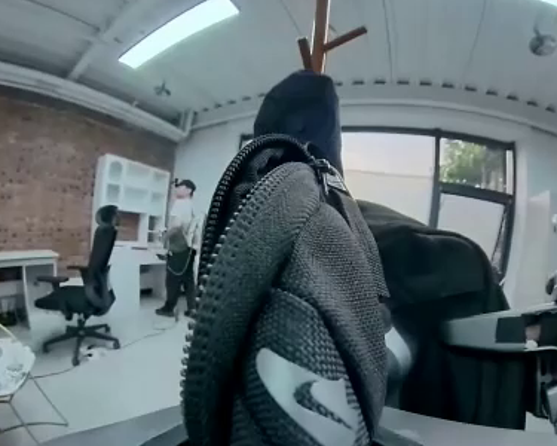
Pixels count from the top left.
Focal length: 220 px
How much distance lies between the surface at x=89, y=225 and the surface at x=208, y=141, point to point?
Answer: Roughly 208.0 centimeters.
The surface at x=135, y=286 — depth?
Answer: Roughly 240.0 centimeters.
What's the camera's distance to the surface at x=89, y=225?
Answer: Roughly 240.8 centimeters.
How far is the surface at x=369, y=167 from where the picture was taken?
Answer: Roughly 272.1 centimeters.
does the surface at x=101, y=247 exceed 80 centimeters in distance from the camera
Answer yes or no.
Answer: Yes.
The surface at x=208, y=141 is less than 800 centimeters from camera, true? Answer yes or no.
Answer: Yes.
